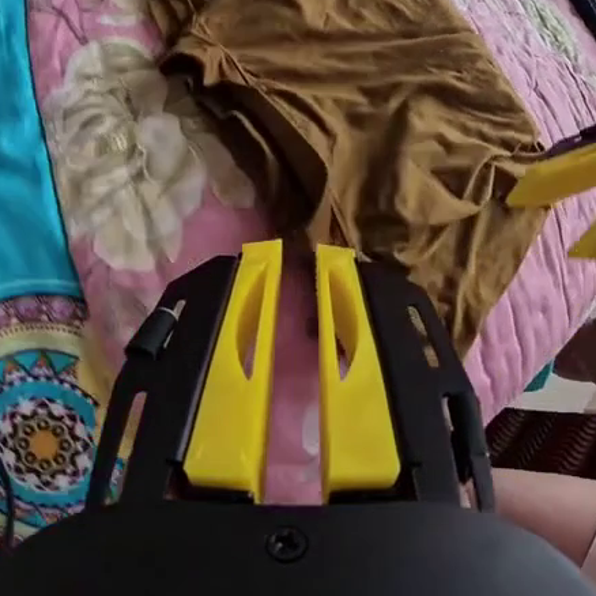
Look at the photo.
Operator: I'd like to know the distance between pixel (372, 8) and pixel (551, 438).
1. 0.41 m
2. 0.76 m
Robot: 2
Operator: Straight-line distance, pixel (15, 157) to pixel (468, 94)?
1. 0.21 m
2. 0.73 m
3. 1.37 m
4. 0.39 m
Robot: 4
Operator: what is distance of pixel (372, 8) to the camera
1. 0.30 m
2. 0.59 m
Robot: 1
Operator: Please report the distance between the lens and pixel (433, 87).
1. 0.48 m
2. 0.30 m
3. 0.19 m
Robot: 2
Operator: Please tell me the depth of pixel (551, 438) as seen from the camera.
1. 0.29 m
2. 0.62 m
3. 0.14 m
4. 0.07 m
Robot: 2
